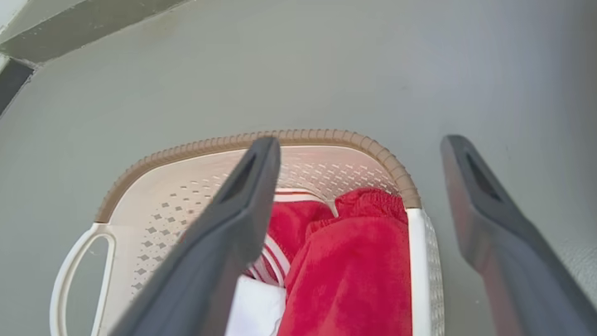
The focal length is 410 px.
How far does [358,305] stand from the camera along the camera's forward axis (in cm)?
28.5

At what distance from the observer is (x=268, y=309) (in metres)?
0.34

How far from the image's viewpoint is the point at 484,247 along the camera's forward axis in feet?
0.26

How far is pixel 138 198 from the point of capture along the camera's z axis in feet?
1.19

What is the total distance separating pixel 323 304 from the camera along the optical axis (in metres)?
0.29

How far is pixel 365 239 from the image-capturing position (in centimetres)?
30.0

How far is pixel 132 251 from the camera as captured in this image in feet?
1.23
